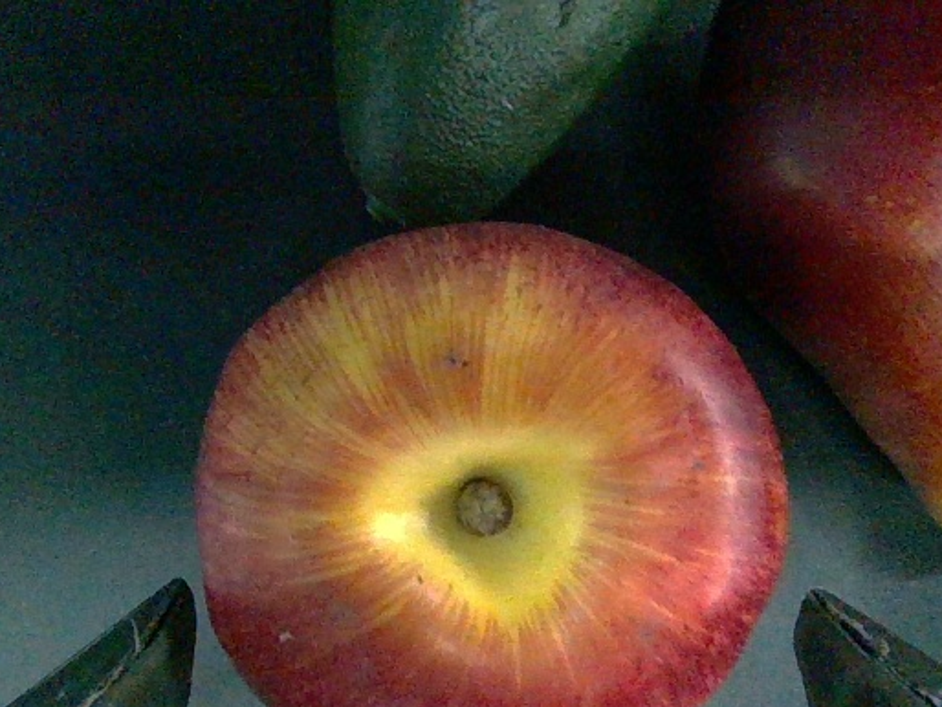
What's the camera depth reading for the dark green oval fruit at (471, 92) in cm? Answer in a sentence. Answer: The depth is 10.4 cm.
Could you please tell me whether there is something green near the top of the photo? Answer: Yes, there is a dark green item near the top of the photo.
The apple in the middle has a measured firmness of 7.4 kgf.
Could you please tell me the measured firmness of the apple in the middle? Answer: The measured firmness of the apple is 7.4 kgf.
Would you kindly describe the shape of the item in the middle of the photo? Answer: It is roughly round, with a dip in its center.
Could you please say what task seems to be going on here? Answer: The gripper seems to be getting ready to pick up the apple between its fingers.
Gripper aimed at the dark green oval fruit at (471, 92), within 5 cm? Reply YES or NO. Answer: NO
